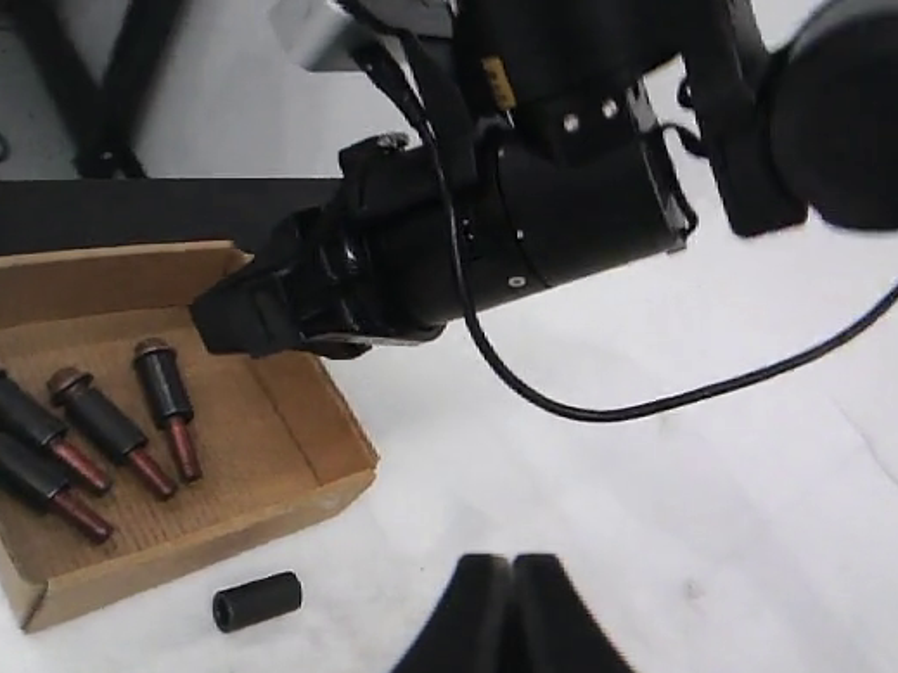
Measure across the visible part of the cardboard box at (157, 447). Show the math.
Physical size ≈ 15.8 cm
Endpoints: (80, 251), (204, 565)
Size in pixels = √((204 − 80)² + (565 − 251)²) = 338 px
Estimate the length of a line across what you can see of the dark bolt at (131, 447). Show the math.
Physical size ≈ 7.4 cm
Endpoints: (56, 372), (176, 492)
Size in pixels = √((176 − 56)² + (492 − 372)²) = 170 px
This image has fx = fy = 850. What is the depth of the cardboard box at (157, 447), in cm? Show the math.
Distance from the camera = focal length × physical size / size in pixels = 850 × 15.8 / 338 = 39.7 cm
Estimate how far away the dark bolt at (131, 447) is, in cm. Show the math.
Distance from the camera = focal length × physical size / size in pixels = 850 × 7.4 / 170 = 37.0 cm
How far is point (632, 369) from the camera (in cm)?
65.5
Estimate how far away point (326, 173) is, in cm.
112.5
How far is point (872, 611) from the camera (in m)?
0.62
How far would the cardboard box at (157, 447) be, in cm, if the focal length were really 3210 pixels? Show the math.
Distance from the camera = focal length × physical size / size in pixels = 3210 × 15.8 / 338 = 150.1 cm
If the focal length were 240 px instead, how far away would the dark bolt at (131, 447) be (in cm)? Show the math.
Distance from the camera = focal length × physical size / size in pixels = 240 × 7.4 / 170 = 10.4 cm
